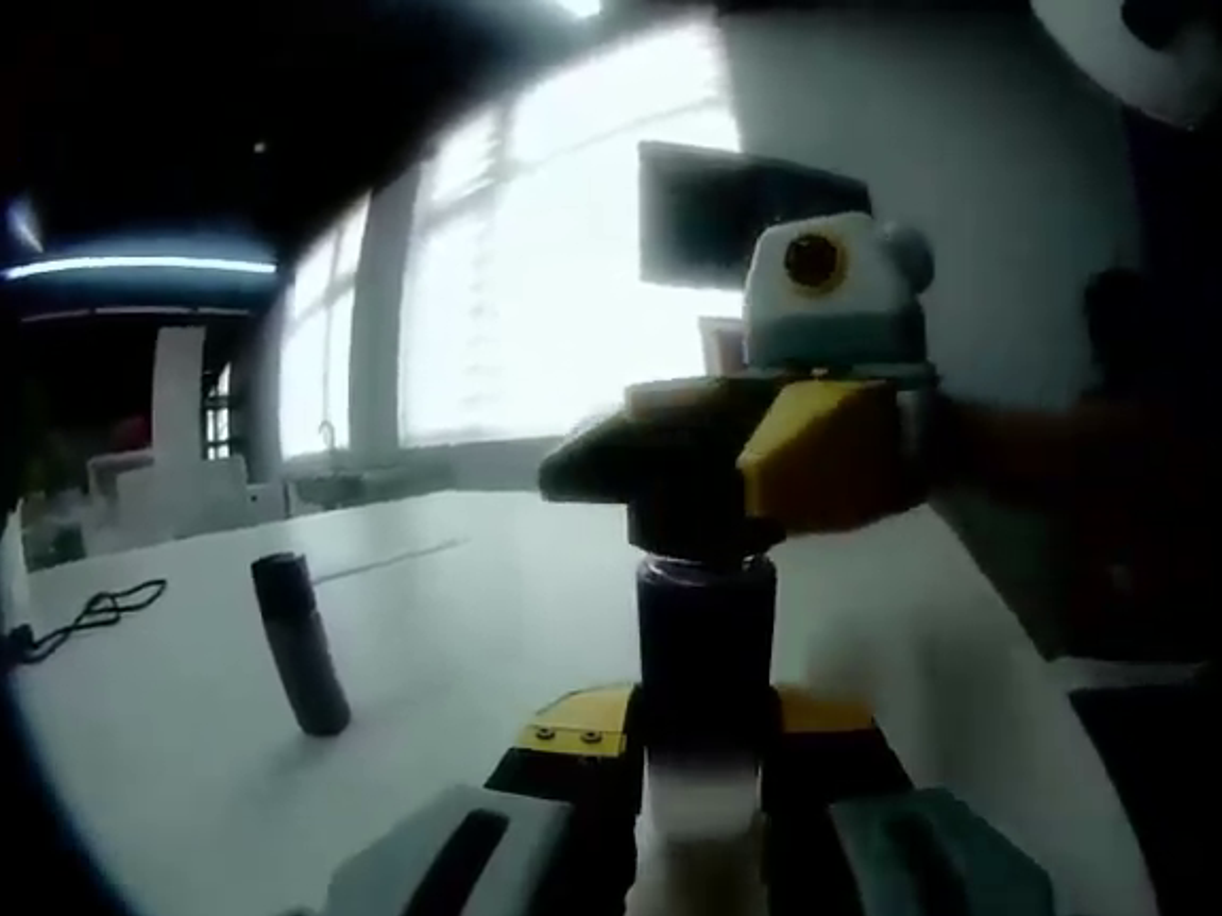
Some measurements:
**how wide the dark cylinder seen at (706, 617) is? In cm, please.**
approximately 3.0 centimetres

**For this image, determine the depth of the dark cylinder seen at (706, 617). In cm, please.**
approximately 9.4 centimetres

